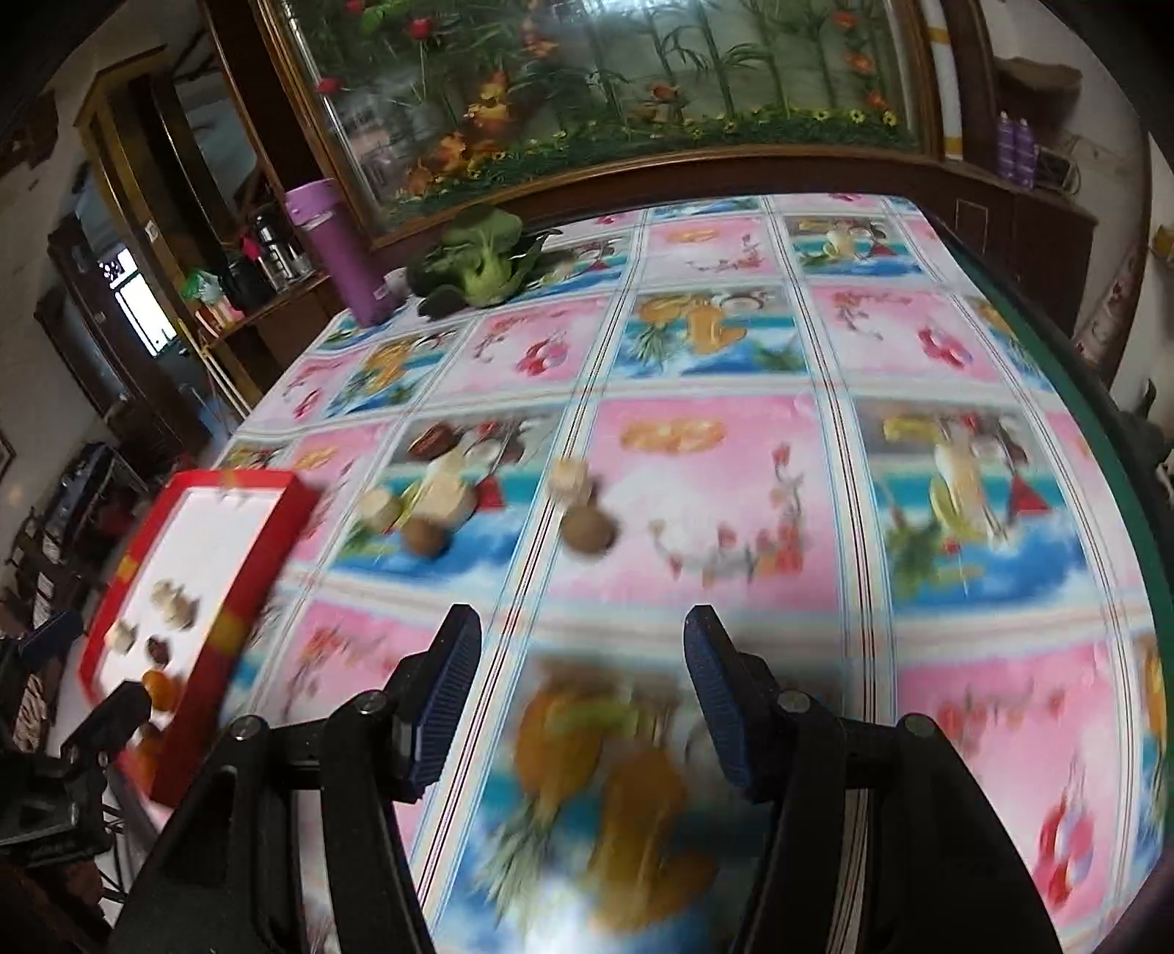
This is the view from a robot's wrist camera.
Q: Would 'it's to the right of the purple bottle at (x=315, y=207)' be a correct hint for locating the brown round fruit at (x=588, y=531) in this photo?
A: yes
Q: With x increasing to the right across the image, is the x-coordinate of the brown round fruit at (x=588, y=531) greater than that of the purple bottle at (x=315, y=207)?
A: yes
Q: Lowering the maximum range of a depth filter until one of the purple bottle at (x=315, y=207) or the brown round fruit at (x=588, y=531) is dropped, which goes first?
A: the purple bottle
